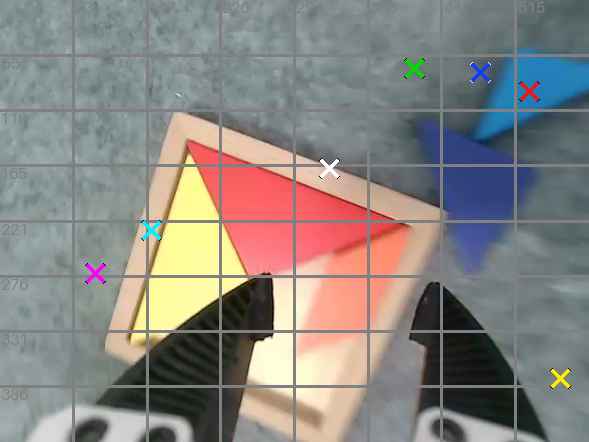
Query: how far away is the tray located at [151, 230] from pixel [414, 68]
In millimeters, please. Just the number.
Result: 135
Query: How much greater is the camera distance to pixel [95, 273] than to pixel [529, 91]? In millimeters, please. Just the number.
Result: 63
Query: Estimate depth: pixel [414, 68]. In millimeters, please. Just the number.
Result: 164
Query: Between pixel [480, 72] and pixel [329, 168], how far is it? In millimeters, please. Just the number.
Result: 68
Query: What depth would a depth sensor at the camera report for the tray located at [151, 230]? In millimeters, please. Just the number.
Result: 195
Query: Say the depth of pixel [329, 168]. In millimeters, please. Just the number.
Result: 169
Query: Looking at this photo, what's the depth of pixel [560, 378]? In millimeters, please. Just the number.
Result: 171
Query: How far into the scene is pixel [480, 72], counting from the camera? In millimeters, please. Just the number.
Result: 160
